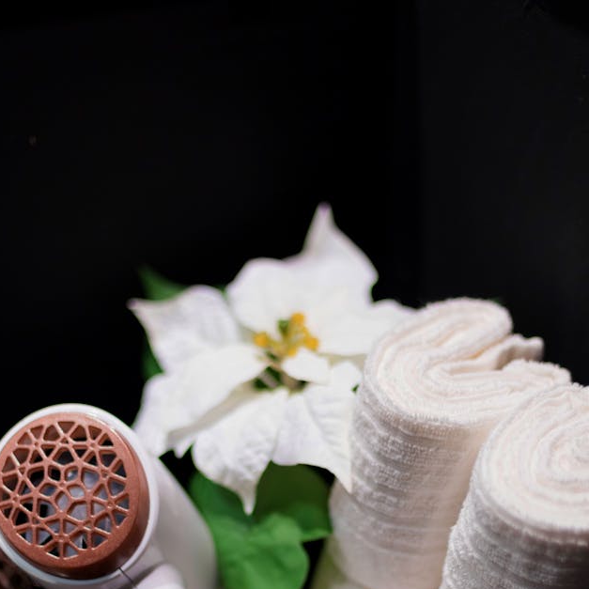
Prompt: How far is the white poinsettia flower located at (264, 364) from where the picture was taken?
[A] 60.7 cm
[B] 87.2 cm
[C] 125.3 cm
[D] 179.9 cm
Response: [B]

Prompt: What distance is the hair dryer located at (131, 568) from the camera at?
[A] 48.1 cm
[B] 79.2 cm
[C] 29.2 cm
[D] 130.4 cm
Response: [B]

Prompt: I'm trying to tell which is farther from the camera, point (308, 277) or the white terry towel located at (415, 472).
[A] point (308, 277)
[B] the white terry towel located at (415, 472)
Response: [A]

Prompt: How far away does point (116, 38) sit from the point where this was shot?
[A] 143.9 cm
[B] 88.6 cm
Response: [B]

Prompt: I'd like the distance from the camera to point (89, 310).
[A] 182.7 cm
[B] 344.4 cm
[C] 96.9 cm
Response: [C]

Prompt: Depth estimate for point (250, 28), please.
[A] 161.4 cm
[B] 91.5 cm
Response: [B]

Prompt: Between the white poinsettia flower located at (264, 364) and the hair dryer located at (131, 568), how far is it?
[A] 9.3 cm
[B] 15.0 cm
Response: [B]

